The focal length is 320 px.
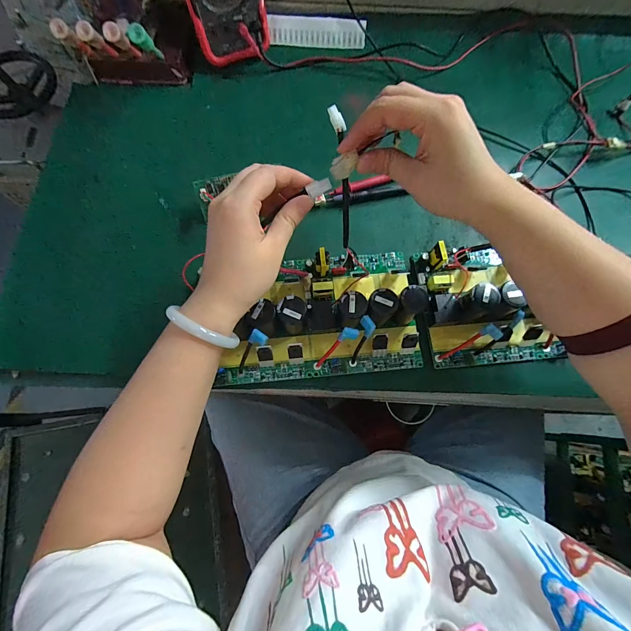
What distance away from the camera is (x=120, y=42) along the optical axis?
1.244 ft

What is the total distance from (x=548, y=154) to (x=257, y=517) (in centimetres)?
66.3

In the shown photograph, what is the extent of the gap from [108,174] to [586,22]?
0.70 meters

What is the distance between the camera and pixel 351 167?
0.863ft

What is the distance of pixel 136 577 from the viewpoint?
20.9 cm

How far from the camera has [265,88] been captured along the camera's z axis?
458 mm

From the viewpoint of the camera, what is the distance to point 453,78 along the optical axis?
1.820ft

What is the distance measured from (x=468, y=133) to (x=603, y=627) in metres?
0.30

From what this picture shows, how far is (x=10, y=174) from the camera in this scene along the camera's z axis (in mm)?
630

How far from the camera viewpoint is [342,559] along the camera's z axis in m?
0.22

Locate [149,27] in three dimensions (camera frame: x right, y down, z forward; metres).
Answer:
(-0.232, -0.401, 0.446)

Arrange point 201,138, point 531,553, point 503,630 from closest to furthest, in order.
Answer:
point 503,630 → point 531,553 → point 201,138

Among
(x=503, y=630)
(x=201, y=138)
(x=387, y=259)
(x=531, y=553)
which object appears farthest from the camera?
(x=201, y=138)

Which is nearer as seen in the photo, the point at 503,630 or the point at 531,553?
the point at 503,630

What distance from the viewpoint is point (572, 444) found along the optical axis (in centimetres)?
80.4

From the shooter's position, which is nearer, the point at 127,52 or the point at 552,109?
the point at 127,52

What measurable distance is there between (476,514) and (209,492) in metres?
0.75

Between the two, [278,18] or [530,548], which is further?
[278,18]

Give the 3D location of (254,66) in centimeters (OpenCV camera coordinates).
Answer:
(-8.8, -36.0, 46.4)

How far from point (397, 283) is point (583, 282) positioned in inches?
6.96

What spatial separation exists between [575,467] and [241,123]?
1.04 m

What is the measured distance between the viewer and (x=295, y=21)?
467 millimetres

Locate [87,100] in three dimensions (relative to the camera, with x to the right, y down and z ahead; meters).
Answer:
(-0.312, -0.294, 0.437)
